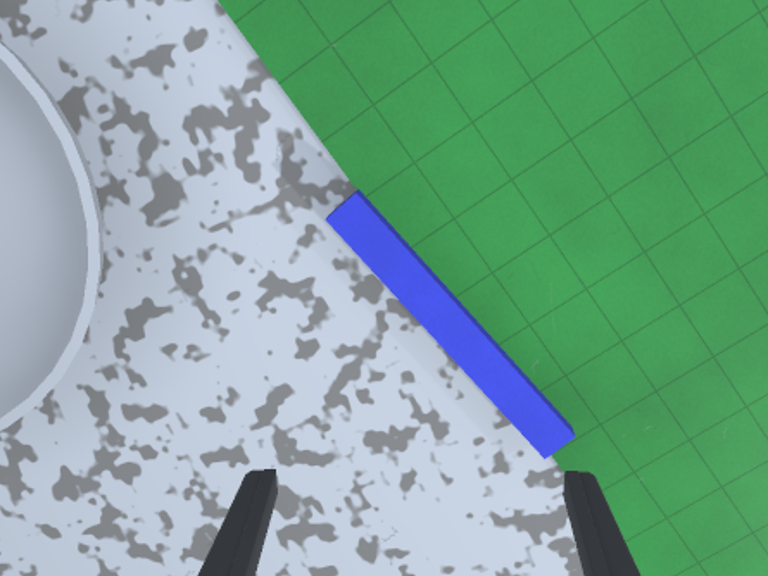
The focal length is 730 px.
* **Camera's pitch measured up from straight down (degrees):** 19
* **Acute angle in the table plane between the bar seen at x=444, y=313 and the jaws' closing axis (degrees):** 49
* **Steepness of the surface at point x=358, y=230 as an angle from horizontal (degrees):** 0
